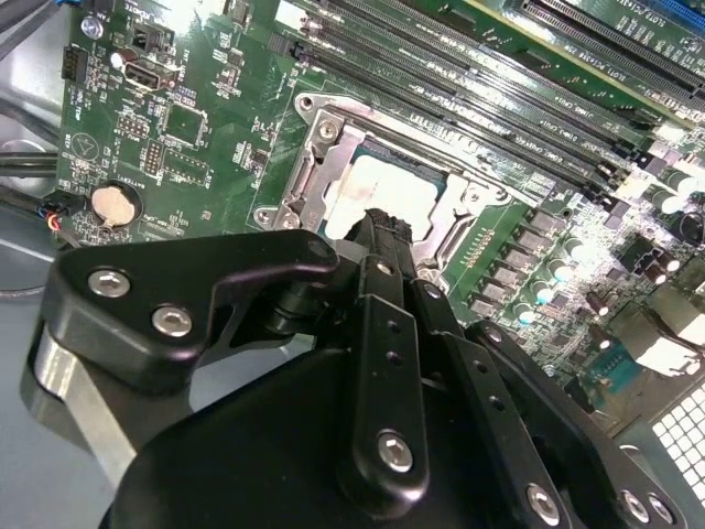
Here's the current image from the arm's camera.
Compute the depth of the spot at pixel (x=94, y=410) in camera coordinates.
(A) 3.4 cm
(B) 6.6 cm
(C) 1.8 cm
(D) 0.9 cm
B
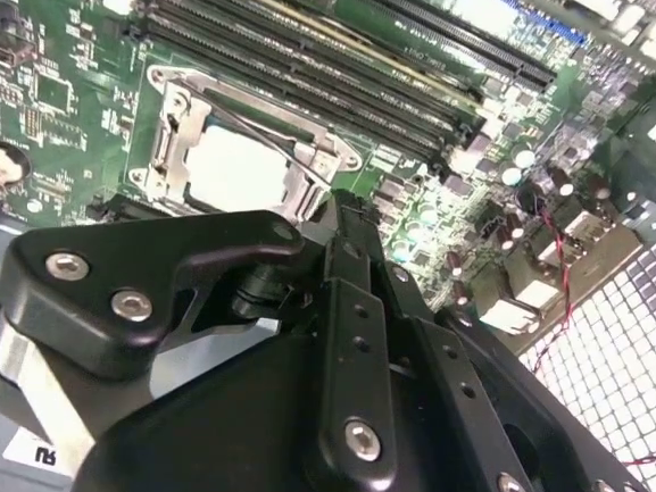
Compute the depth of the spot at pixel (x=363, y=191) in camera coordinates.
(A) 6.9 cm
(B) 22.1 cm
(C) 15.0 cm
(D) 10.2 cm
B
